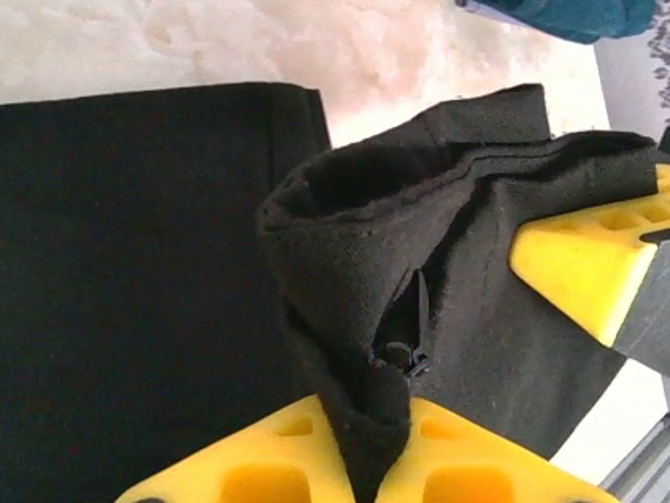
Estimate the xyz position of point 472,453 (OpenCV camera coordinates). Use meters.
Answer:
(0.016, 0.024, 0.075)

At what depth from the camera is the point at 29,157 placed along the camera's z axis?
255 mm

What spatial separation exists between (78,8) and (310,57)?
0.454 ft

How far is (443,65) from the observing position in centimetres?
46.9

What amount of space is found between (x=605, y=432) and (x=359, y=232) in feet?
1.861

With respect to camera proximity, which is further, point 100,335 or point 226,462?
point 100,335

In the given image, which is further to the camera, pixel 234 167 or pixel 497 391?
pixel 234 167

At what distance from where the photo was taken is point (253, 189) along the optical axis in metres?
0.327

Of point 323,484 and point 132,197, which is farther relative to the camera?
point 132,197

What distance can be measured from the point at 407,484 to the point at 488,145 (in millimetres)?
114

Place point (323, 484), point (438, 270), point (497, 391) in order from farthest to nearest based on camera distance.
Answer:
point (497, 391), point (438, 270), point (323, 484)

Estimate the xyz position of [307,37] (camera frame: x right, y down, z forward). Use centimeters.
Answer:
(-1.7, -13.1, 37.3)

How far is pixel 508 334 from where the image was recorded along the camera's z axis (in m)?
0.199

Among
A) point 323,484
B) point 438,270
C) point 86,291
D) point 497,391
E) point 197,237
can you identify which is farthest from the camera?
point 197,237

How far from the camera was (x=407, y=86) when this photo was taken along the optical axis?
43.4 centimetres

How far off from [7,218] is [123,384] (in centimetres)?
8.3

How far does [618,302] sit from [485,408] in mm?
55

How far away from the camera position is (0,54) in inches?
10.02

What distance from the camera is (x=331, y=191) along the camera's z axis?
11.5cm

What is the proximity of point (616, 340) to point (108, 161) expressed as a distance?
0.216 metres

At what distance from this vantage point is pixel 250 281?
0.318 m

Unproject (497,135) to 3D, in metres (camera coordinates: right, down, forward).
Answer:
(0.044, -0.032, 0.167)

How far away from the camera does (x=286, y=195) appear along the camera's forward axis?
0.327ft
